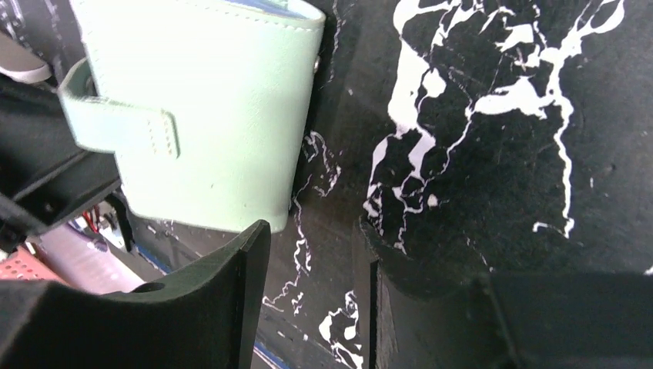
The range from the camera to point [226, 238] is 226 millimeters.
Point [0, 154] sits 154 millimeters from the camera.
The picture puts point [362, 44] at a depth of 113 millimeters.
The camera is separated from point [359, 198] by 145 millimeters.
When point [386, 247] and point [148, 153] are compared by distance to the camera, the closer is point [386, 247].
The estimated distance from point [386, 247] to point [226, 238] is 150 millimeters.
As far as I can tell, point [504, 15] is 88 millimeters from the camera.
